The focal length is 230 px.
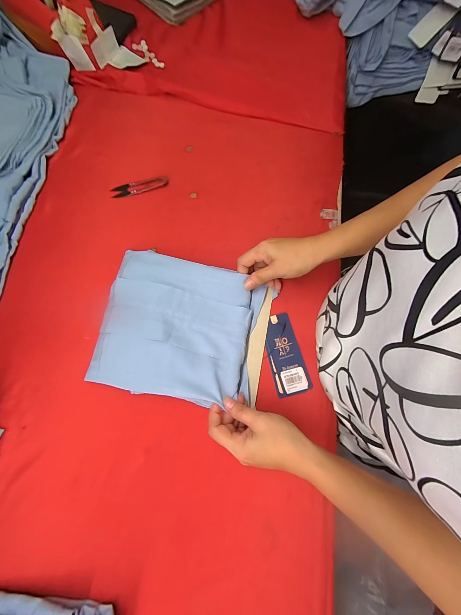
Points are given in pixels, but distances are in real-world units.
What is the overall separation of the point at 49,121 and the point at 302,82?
484 millimetres

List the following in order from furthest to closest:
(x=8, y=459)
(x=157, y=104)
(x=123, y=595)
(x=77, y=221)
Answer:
(x=157, y=104), (x=77, y=221), (x=8, y=459), (x=123, y=595)

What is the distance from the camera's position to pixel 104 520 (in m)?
0.322

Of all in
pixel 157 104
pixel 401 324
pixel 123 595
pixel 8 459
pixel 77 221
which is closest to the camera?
pixel 401 324

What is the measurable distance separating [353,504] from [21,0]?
36.86 inches

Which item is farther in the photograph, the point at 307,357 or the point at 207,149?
the point at 207,149

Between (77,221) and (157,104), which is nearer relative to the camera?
(77,221)

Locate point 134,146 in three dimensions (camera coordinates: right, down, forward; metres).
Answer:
(-0.187, -0.313, 0.449)

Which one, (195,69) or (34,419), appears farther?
(195,69)

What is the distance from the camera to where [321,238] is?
30.3 centimetres

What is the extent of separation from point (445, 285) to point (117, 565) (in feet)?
1.600

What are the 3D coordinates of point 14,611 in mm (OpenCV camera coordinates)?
(-261, 368, 281)

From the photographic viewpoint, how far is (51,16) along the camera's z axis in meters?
0.425

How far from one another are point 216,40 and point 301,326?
62.0cm

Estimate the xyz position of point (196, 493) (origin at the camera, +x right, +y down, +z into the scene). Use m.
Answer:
(-0.051, 0.279, 0.348)

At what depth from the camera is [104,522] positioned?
0.320 metres

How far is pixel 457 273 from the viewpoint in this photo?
0.506ft

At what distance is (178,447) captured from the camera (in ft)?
1.239

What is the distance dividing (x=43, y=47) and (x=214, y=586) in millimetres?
962

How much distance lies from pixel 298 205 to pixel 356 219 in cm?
14.6

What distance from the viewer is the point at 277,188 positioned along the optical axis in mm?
425

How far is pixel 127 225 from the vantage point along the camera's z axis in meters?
0.414

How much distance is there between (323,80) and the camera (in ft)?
1.469
